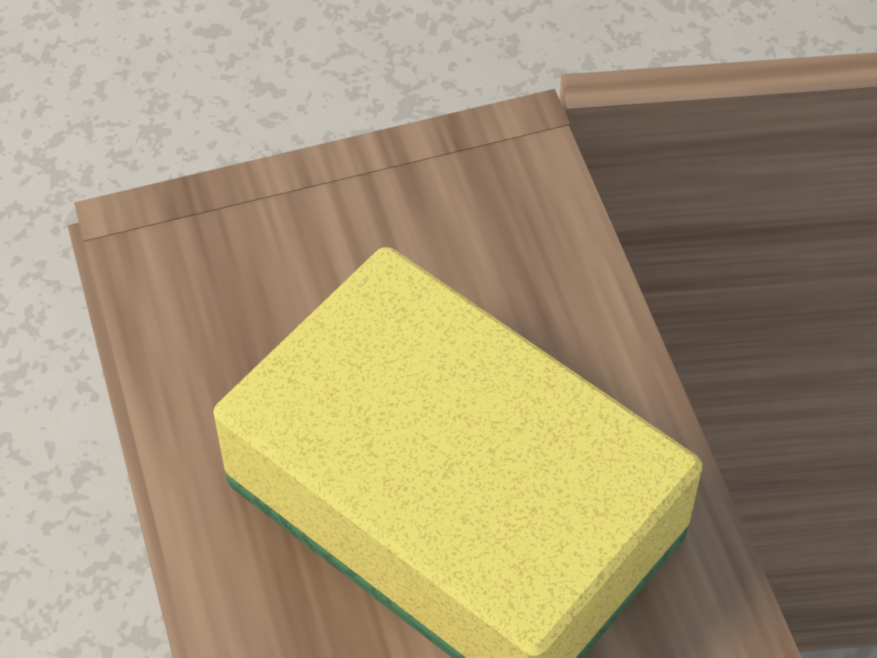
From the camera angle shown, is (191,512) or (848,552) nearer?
(191,512)

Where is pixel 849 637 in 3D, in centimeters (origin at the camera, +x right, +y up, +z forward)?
(20.5, -15.4, 95.7)

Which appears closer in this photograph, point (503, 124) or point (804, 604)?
point (503, 124)

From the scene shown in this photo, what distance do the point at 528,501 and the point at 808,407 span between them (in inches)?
12.37

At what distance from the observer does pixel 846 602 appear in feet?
3.02

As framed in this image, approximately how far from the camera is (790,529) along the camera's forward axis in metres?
0.85

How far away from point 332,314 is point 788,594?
466 mm

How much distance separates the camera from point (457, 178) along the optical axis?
577 mm

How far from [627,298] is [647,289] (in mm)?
130

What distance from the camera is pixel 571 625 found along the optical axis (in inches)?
18.10

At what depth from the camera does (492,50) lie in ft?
3.91

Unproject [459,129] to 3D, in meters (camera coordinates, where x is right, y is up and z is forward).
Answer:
(0.006, 0.061, 0.587)

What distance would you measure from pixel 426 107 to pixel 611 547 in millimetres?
727

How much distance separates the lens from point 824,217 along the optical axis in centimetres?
65.4

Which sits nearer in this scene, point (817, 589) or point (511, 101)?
point (511, 101)

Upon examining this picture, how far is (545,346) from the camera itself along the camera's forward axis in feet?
1.78

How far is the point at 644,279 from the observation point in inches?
26.60

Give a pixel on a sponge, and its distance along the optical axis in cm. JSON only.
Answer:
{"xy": [456, 468], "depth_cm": 47.8}
